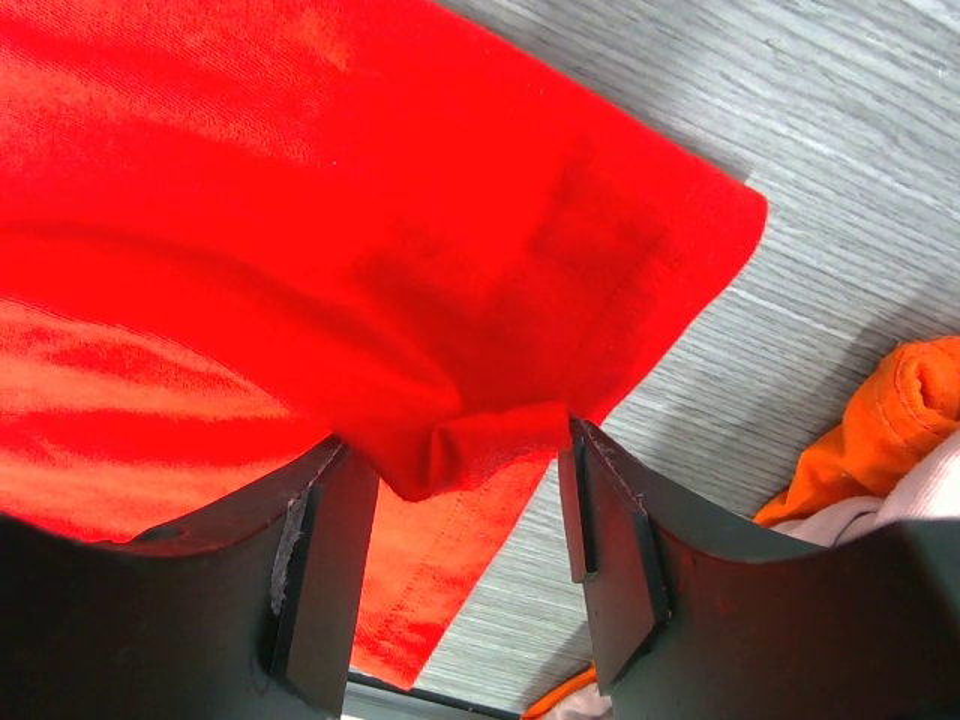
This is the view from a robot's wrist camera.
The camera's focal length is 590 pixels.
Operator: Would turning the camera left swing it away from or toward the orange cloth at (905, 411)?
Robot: Away from.
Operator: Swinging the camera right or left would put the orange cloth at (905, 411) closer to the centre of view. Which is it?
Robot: Right.
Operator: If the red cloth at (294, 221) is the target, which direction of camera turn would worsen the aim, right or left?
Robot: Right.
